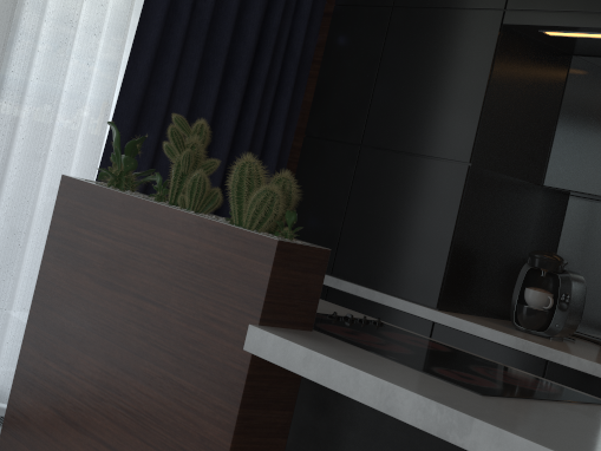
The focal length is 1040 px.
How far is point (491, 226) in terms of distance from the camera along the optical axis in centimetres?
415

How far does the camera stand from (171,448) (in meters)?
2.61

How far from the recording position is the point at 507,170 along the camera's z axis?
13.6ft

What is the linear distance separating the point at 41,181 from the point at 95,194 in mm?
1028

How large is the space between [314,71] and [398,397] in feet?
9.17

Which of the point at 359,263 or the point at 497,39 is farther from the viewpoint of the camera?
the point at 359,263

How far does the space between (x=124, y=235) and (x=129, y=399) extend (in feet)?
1.48

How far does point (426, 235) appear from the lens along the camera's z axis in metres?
4.10

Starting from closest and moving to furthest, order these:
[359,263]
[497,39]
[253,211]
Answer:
[253,211]
[497,39]
[359,263]

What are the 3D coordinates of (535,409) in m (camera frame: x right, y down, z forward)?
(0.48, 0.37, 2.24)

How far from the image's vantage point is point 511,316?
4020 mm

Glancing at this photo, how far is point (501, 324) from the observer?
410 cm

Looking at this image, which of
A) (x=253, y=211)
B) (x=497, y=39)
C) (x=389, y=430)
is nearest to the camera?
(x=389, y=430)

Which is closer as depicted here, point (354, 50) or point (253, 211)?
point (253, 211)

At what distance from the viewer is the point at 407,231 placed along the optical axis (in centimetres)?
417

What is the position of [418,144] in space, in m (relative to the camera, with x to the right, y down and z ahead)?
(0.47, -0.32, 4.19)

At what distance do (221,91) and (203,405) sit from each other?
214cm

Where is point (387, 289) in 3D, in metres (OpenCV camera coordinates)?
(0.34, 0.25, 4.20)

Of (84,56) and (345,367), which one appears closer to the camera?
(345,367)

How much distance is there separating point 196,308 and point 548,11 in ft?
6.42

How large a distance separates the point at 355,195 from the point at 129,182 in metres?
1.51

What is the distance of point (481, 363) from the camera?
274 cm

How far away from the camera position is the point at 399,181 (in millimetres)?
4232
